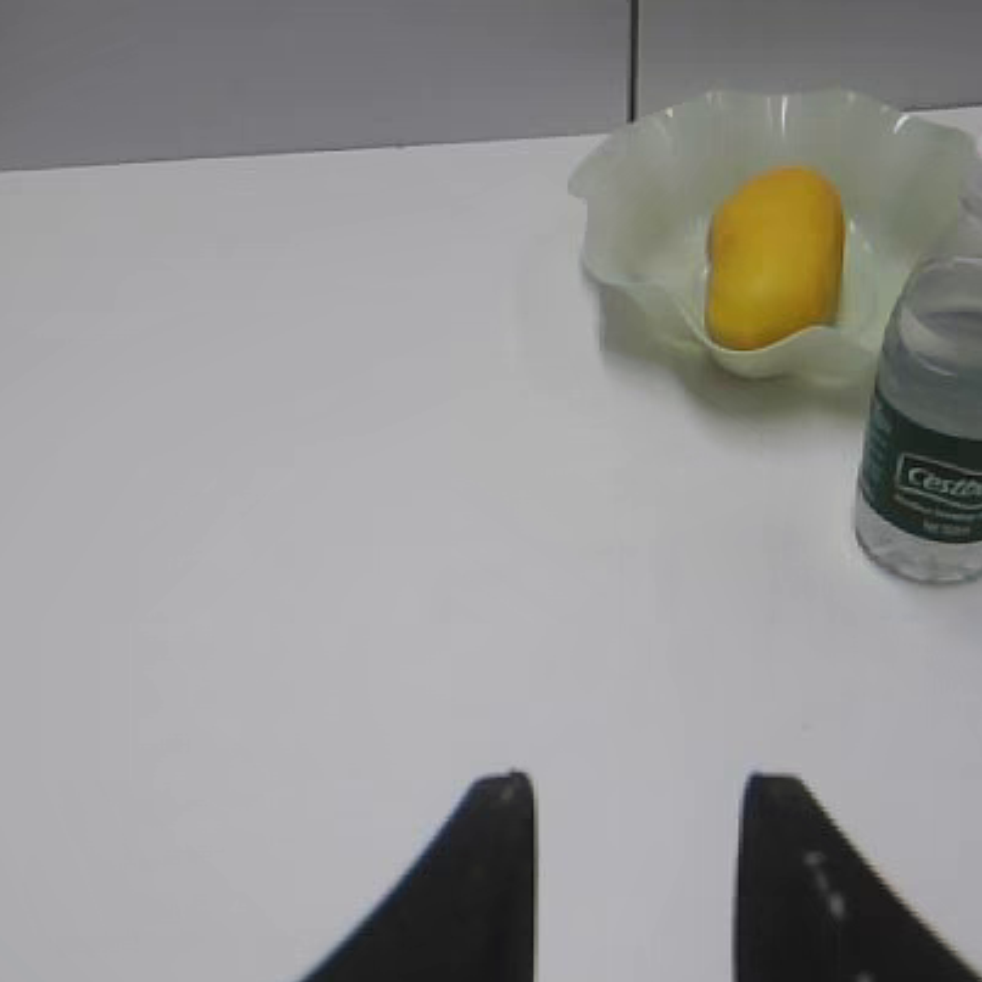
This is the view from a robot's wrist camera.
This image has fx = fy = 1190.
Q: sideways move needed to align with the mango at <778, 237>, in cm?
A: 7.0 cm right.
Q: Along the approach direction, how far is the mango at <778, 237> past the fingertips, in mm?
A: Around 442 mm.
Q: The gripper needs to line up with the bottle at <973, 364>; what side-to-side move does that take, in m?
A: 0.113 m right.
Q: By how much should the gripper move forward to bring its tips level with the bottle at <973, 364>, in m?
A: Around 0.283 m.
